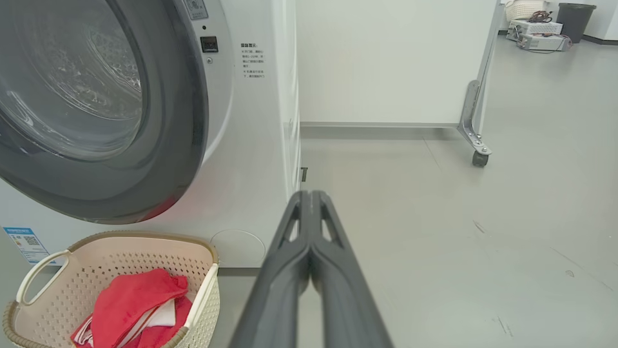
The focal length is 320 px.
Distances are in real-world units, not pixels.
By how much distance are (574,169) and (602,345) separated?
0.62m

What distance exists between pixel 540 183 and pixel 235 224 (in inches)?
34.25

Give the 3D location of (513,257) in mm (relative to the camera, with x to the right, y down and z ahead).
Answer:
(436, 178, 689)

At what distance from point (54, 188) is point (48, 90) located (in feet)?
0.50

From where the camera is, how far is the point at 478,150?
98.4cm

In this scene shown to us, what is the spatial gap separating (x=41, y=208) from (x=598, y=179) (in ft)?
4.52

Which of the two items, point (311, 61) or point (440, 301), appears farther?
point (311, 61)

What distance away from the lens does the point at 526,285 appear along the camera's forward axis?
63.0cm

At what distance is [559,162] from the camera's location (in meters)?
1.01

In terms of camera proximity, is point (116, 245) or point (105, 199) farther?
point (116, 245)

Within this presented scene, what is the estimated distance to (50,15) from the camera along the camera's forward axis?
40.1 centimetres

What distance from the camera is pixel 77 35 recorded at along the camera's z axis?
16.52 inches

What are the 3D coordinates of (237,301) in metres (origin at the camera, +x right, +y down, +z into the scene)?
(-0.135, 0.238, 0.592)

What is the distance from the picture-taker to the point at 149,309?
469mm

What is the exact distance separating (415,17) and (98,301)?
0.99m

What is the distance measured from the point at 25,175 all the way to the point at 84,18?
0.25 meters

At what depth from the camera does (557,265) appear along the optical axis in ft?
2.20

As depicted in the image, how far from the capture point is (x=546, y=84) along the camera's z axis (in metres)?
1.63

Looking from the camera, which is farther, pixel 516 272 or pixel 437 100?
pixel 437 100

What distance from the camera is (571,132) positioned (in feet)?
3.86

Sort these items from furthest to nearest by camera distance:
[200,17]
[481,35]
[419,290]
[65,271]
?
[481,35], [419,290], [65,271], [200,17]

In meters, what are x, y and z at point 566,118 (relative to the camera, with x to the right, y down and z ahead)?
(1.034, -0.223, 1.286)

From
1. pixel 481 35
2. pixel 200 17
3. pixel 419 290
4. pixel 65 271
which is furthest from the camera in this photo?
pixel 481 35
